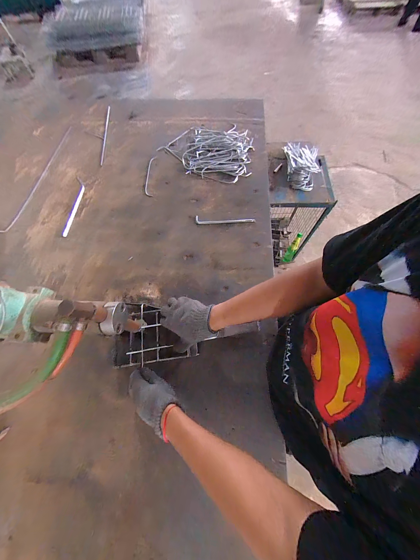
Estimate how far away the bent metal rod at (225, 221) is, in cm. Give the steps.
Edges: (194, 220), (255, 220)
True span: about 21.3 cm
Apparent span = 255 - 194 = 61 px
Focal length: about 190 px
Distance = focal length * true span / apparent span = 190 * 21.3 / 61 = 66.3 cm
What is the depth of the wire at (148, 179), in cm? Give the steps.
Edges: (154, 156), (148, 197)
True span: about 16.5 cm
Apparent span = sqrt((154 - 148)^2 + (197 - 156)^2) = 41 px
Distance = focal length * true span / apparent span = 190 * 16.5 / 41 = 76.5 cm
